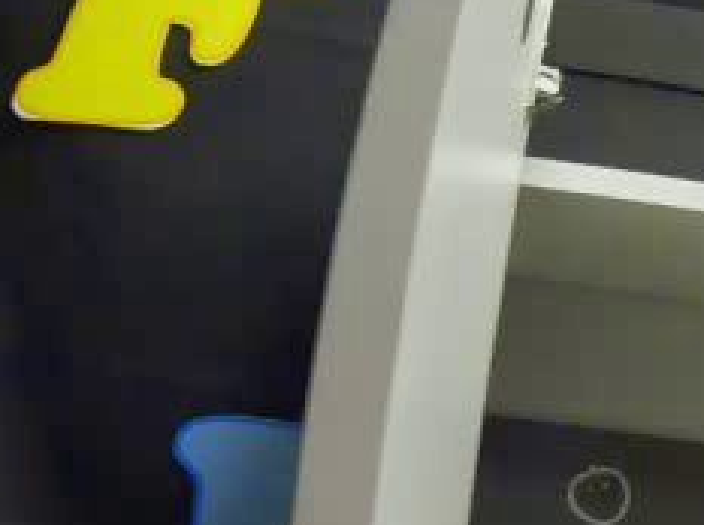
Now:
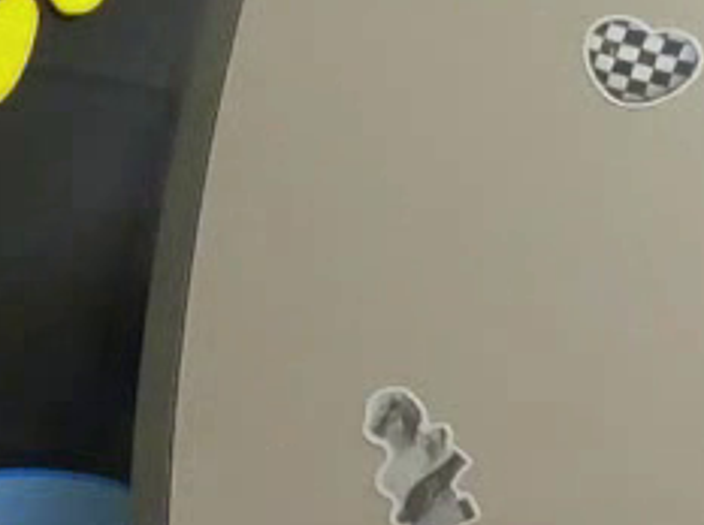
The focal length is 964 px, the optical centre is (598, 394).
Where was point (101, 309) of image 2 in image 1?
[324, 270]
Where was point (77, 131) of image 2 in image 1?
[286, 91]
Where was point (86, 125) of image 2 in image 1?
[299, 85]
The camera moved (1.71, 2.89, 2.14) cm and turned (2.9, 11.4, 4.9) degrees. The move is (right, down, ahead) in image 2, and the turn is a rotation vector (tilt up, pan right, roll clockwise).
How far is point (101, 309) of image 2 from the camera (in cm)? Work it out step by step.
In image 1: (324, 270)
Lens distortion: too large to triangulate
Depth by eye ≈ 83.8 cm
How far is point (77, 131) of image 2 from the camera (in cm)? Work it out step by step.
In image 1: (286, 91)
Lens distortion: too large to triangulate
Depth by eye ≈ 84.2 cm
